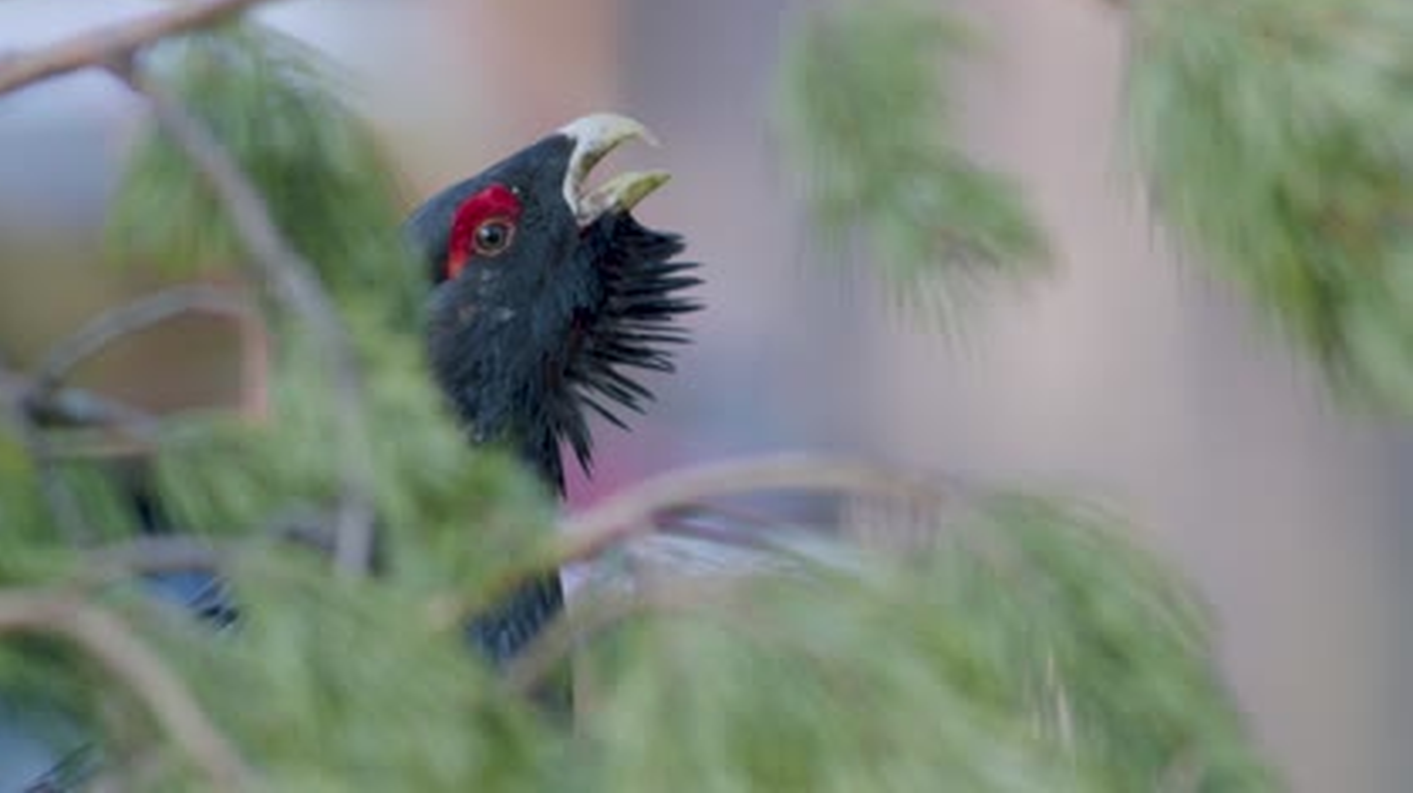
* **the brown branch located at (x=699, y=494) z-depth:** 1.72 m.
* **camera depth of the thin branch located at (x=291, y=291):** 1.83 m.
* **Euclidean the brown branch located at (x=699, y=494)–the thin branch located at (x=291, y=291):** 0.22 m.
